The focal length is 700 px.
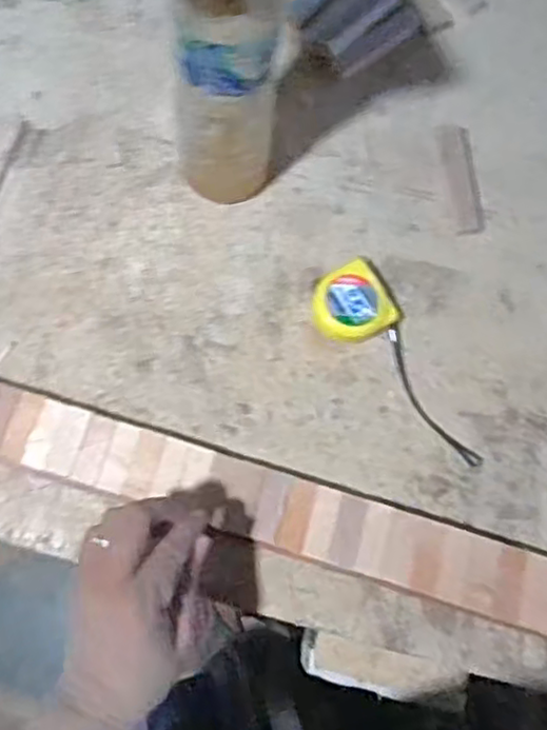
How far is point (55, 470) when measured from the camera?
1.912 ft

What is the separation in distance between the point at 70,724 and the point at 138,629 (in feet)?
0.237

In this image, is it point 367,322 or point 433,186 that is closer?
point 367,322

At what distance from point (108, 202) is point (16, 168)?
10.0cm

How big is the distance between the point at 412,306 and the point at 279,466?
19.7 cm

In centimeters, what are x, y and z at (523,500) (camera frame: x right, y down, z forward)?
(21.3, 11.4, 62.6)

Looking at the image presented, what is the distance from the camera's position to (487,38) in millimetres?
721

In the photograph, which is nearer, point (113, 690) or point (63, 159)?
point (113, 690)

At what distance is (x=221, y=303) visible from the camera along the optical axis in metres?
0.650

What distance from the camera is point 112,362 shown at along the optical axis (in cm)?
62.5

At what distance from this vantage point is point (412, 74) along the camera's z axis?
2.324ft

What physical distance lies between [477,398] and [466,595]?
6.55 inches

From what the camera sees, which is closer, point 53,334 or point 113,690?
point 113,690

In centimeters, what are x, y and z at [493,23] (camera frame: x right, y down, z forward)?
(23.4, -36.4, 72.5)

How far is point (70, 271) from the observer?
64.4 centimetres

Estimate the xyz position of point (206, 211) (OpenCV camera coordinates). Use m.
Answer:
(-0.066, -0.151, 0.667)

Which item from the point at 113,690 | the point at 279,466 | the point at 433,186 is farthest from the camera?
the point at 433,186

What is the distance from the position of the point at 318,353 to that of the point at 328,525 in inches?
5.90

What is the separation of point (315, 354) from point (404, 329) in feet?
0.290

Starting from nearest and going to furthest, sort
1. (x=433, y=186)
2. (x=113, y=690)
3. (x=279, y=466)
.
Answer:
(x=113, y=690) < (x=279, y=466) < (x=433, y=186)

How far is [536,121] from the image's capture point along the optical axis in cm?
70.6

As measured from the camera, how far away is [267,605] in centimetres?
60.2

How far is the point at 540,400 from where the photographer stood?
2.119ft
